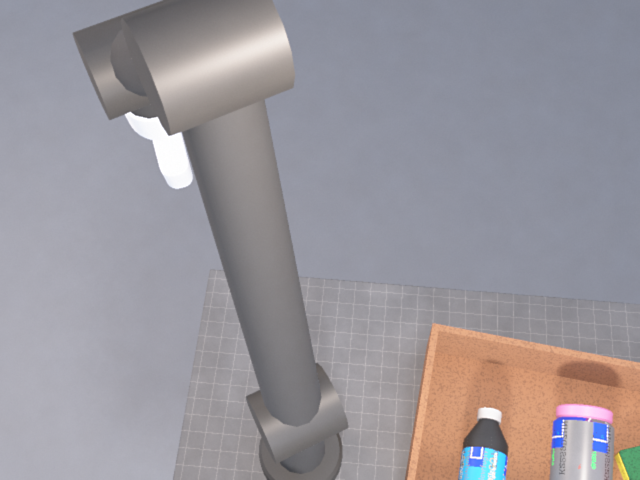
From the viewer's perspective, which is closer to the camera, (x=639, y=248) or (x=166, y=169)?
(x=166, y=169)

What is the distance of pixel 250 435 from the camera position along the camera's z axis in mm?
1105

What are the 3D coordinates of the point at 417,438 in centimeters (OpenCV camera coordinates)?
(11.8, 24.0, 102.6)

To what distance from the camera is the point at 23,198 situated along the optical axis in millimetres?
2016

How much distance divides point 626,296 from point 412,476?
1.054 meters

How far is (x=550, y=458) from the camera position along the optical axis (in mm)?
1085

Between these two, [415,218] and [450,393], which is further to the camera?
[415,218]

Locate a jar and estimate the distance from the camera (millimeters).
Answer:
(582, 443), 1006 millimeters

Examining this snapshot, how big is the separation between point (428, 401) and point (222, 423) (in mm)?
273

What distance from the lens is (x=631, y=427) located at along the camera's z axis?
3.619ft

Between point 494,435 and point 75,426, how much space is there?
3.321 feet

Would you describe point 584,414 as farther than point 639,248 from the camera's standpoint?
No

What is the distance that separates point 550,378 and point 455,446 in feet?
0.533

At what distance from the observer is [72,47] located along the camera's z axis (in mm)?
2244

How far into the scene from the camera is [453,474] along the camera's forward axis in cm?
107.6

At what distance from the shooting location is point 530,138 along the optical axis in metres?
2.088

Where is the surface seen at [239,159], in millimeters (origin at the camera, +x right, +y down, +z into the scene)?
(-56, -56, 587)

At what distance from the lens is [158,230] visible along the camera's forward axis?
1.970 metres
